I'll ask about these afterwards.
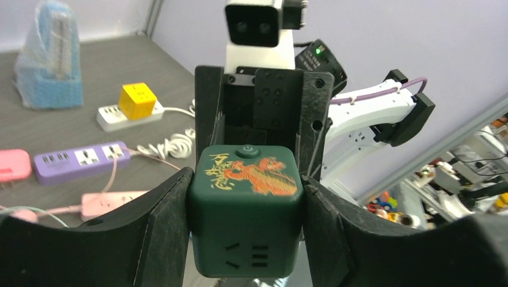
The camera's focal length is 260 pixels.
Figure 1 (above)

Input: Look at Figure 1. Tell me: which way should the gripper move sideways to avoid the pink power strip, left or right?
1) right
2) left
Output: 1
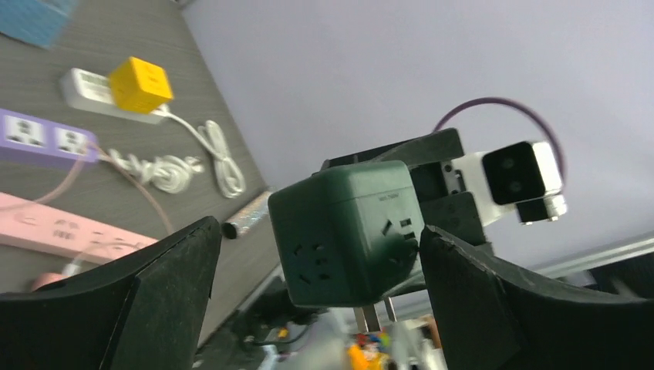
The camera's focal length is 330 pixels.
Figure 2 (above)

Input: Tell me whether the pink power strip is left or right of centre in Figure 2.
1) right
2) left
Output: 2
